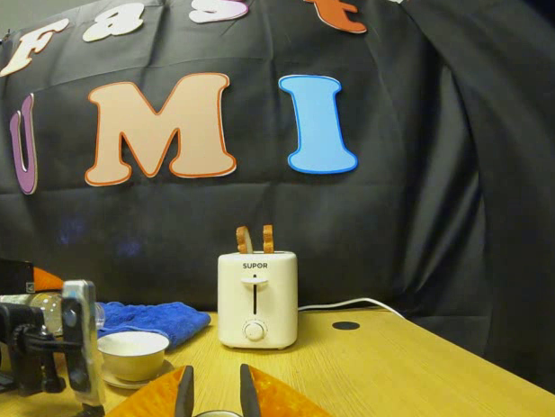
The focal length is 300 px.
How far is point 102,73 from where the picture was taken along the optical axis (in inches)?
25.44

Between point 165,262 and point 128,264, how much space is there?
4.12 inches

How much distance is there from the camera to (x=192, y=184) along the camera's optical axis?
64.2 centimetres

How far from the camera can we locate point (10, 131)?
23.65 inches

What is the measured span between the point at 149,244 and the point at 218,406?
50.0cm

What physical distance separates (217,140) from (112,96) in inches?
13.26

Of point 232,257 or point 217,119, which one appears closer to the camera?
point 232,257

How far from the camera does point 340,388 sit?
0.877 feet

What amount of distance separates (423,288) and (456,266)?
11.4 centimetres

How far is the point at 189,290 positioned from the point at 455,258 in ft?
2.258

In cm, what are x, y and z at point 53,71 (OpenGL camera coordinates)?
(-70.0, 57.4, -63.3)

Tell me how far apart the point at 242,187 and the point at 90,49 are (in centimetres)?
75.5

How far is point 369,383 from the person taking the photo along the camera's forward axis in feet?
0.896

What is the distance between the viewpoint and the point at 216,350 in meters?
0.398

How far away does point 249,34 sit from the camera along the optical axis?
700 mm

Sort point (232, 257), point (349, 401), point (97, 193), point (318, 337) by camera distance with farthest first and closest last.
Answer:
point (97, 193) > point (318, 337) > point (232, 257) > point (349, 401)

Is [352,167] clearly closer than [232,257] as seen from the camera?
No

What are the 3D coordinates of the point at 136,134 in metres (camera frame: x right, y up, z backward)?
(-0.339, 0.221, -0.626)

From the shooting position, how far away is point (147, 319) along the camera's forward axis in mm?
424

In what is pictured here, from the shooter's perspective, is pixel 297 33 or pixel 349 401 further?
pixel 297 33

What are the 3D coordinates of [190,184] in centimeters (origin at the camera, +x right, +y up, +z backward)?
(-20.1, 6.8, -64.1)

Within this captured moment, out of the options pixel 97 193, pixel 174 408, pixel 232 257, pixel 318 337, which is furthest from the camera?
pixel 97 193

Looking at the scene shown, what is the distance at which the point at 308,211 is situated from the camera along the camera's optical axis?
65.7 cm
